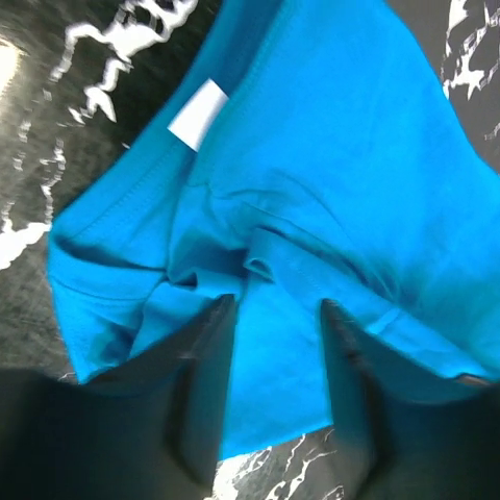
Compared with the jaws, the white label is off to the left.
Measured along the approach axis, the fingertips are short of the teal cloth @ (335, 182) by 8.0 centimetres.
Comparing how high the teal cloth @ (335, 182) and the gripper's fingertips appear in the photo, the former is higher.
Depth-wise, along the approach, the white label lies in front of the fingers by 6.4 centimetres.
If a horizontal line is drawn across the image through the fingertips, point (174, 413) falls below it.
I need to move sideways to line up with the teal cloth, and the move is 2.8 centimetres right.
